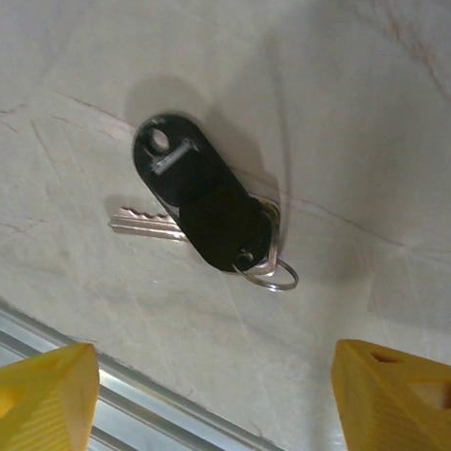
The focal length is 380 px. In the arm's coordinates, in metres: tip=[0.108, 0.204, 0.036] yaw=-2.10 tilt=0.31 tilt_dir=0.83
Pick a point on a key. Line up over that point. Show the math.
Key: pixel (197, 204)
Where the gripper would land: (239, 301)
Gap right in the picture ≈ -0.011 m
Gap up in the picture ≈ 0.033 m
Picture right, in the arm's axes = (cos(yaw), sin(yaw)) = (cos(-2.10), sin(-2.10)) = (-0.505, -0.863)
Picture up, in the arm's axes = (-sin(yaw), cos(yaw)) = (0.863, -0.505)
Move = gap right · picture right + gap up · picture up = -0.011 · (-0.505, -0.863) + 0.033 · (0.863, -0.505) = (0.034, -0.007) m
New position = tip + move = (0.108, 0.204) + (0.034, -0.007) = (0.142, 0.197) m
Length of the move = √(0.034² + (-0.007)²) = 0.035 m
Lined up before the move (within 0.02 m)? 0.035 ≥ 0.02, so no
